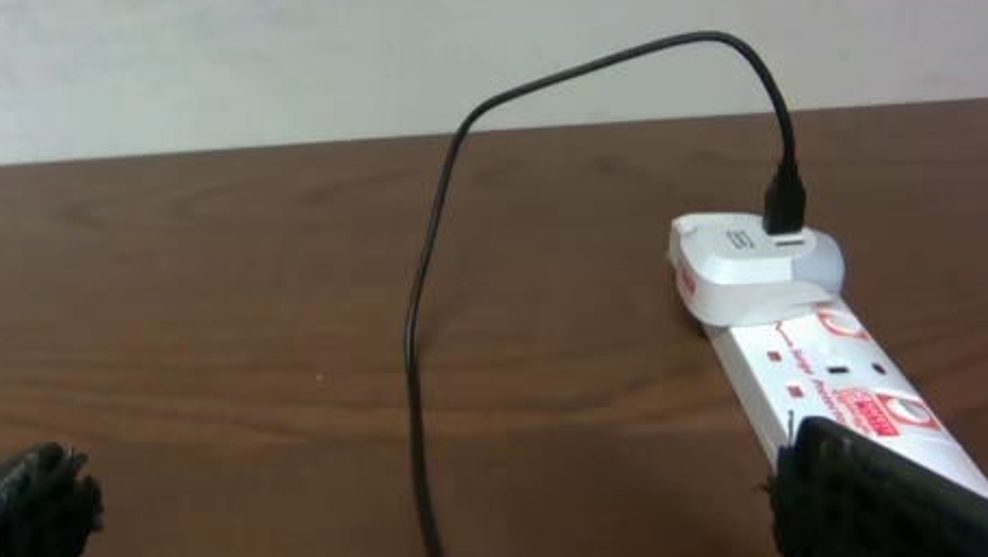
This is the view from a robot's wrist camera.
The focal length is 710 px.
In order to align with the white adapter @ (759, 282), should the arm translate left or right?
(A) right
(B) left
Answer: A
would 100 millimetres of forward travel leave the gripper short of the white adapter @ (759, 282)
(A) Yes
(B) No
Answer: A
